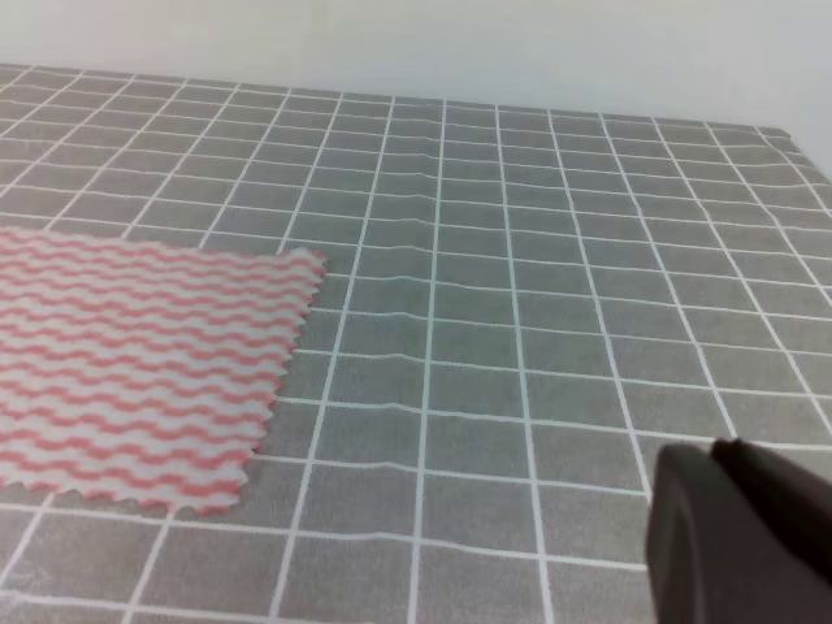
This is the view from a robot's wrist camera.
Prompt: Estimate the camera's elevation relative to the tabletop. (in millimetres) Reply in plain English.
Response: The camera is at 234 mm.

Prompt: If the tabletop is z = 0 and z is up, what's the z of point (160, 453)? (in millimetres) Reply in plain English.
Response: Its height is 0 mm.

